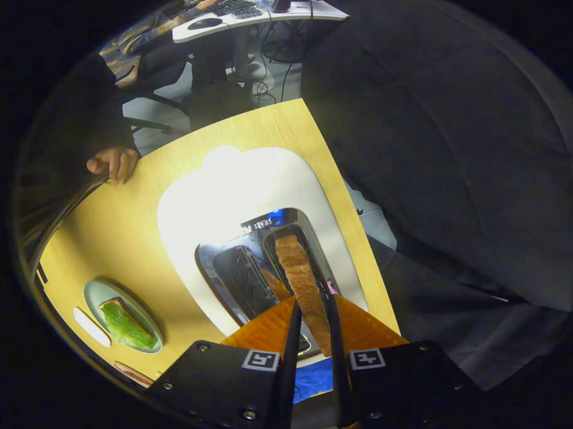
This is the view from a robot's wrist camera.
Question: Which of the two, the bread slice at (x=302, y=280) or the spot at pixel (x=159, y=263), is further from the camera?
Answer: I'd go with the spot at pixel (x=159, y=263).

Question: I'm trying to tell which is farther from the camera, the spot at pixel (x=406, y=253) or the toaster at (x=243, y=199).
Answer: Probably the spot at pixel (x=406, y=253).

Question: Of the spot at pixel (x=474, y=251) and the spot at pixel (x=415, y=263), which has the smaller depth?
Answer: The spot at pixel (x=474, y=251), I think.

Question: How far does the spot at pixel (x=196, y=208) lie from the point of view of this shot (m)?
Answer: 0.144 m from the camera.

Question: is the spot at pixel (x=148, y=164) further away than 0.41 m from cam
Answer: No.

